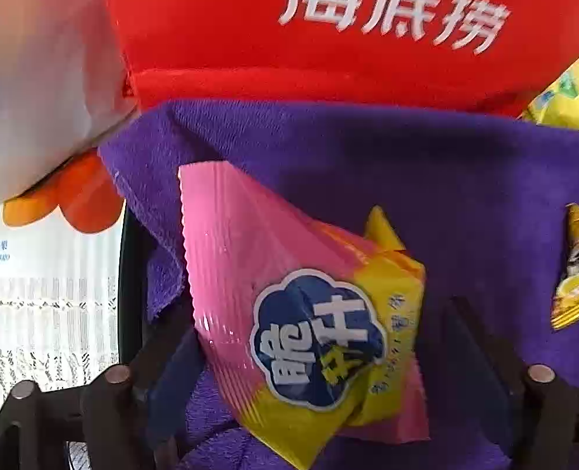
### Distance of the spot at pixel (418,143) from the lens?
Depth: 17.2 cm.

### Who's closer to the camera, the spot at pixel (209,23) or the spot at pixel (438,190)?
The closer one is the spot at pixel (209,23).

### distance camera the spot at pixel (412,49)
The camera is 13.2 cm from the spot at pixel (412,49).

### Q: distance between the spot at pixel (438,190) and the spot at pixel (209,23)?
My estimate is 13.9 cm.

